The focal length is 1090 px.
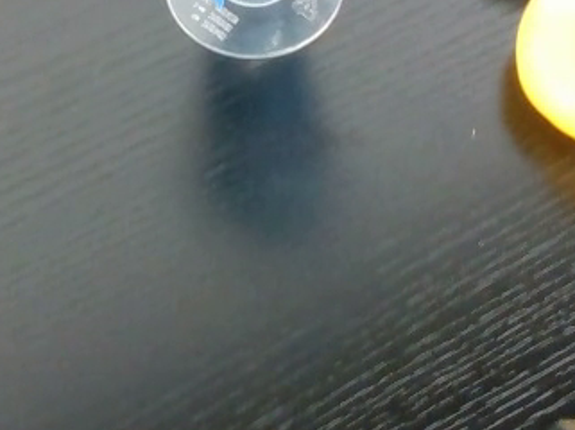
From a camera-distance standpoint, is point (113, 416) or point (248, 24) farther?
point (248, 24)

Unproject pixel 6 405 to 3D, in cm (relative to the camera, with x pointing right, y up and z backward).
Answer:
(-6.8, -4.7, -26.1)

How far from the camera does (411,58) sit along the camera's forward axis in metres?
0.311

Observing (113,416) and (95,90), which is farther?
(95,90)

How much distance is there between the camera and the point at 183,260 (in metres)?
0.281

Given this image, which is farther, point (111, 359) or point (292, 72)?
point (292, 72)

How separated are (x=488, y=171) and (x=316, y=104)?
0.163 feet

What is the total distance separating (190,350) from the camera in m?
0.269

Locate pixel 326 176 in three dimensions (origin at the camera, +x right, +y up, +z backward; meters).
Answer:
(0.011, 0.010, -0.293)

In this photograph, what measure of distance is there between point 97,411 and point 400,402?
7.3 centimetres

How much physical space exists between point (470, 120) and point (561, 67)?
0.028 metres

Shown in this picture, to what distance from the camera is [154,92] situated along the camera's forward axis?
30.5 centimetres

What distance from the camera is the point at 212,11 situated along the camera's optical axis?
1.035 feet

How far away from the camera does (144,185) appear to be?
0.955 ft

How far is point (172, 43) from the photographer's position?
1.028ft

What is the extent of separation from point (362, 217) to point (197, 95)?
0.059m

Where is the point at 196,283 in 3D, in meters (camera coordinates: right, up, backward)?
(-0.023, -0.018, -0.277)

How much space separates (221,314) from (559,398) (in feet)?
0.274

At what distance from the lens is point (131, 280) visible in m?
0.278

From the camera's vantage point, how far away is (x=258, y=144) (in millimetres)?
297

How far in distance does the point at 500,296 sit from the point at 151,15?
0.129 m
